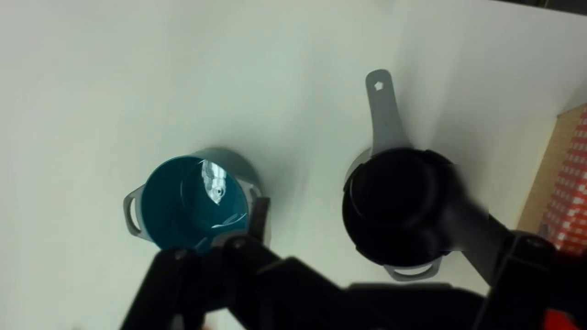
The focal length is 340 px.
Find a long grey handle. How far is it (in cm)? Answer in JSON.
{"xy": [390, 138], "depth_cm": 30.8}
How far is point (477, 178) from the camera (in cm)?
37.5
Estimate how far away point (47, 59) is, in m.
0.418
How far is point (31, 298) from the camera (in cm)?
49.3
